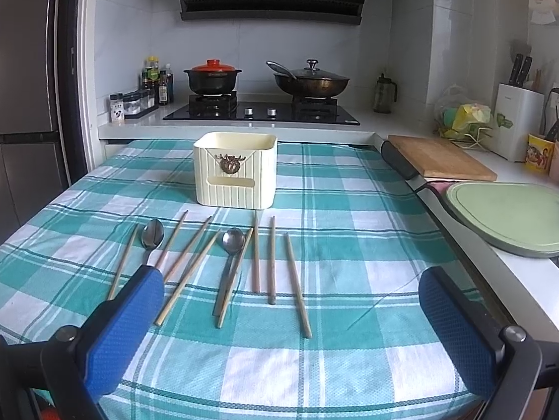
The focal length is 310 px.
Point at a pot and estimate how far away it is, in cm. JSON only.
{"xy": [308, 82], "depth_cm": 116.1}
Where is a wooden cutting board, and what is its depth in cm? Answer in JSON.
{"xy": [436, 157], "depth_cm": 74.7}
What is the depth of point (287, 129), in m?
1.046
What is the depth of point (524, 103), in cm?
76.2
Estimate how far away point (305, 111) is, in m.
1.244
